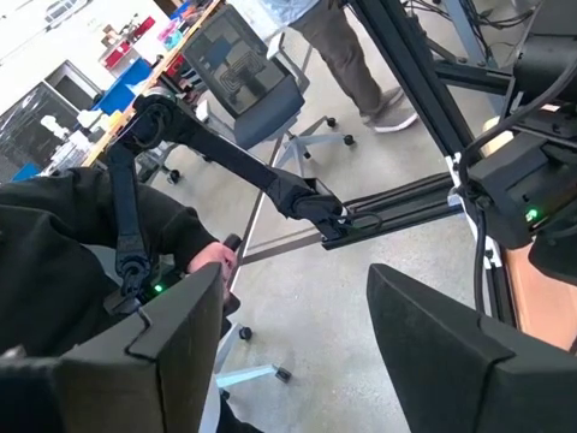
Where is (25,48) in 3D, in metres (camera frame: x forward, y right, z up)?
(4.304, -3.064, 1.958)

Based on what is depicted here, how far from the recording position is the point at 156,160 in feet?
13.33

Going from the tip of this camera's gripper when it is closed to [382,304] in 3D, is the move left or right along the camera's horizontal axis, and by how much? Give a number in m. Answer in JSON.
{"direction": "right", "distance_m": 0.020}

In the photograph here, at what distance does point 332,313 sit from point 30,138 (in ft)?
13.60

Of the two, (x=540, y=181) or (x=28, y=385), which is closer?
(x=28, y=385)

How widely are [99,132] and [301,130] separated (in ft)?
5.66

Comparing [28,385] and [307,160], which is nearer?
[28,385]

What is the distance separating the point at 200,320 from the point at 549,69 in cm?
31.6

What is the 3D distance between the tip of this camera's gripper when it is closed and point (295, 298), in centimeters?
191.2

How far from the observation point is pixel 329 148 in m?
2.74

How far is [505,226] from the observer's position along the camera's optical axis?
328mm

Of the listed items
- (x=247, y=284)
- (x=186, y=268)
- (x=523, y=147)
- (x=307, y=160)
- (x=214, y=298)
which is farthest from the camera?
(x=307, y=160)

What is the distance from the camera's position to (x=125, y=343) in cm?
6.1

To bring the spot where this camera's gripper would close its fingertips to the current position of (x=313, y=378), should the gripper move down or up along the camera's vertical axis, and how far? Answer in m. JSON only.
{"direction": "down", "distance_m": 0.641}

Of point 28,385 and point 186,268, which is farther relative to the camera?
point 186,268

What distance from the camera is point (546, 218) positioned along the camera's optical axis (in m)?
0.32

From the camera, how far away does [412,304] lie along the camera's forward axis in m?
0.08

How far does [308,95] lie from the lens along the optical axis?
3.60 metres

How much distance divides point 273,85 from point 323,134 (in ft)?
1.57

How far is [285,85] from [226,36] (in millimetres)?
555

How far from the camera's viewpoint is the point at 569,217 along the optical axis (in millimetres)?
327

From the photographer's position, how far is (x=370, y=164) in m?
2.30

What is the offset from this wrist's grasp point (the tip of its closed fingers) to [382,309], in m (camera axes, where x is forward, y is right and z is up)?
(-0.012, 0.020, -0.005)

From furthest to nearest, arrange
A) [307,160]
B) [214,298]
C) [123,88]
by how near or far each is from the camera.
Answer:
[123,88] > [307,160] > [214,298]

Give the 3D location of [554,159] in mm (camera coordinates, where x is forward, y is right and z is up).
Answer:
(311, 203, 44)

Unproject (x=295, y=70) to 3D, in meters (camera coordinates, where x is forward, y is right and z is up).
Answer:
(2.610, 0.040, 0.978)

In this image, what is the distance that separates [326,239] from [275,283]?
4.899 ft
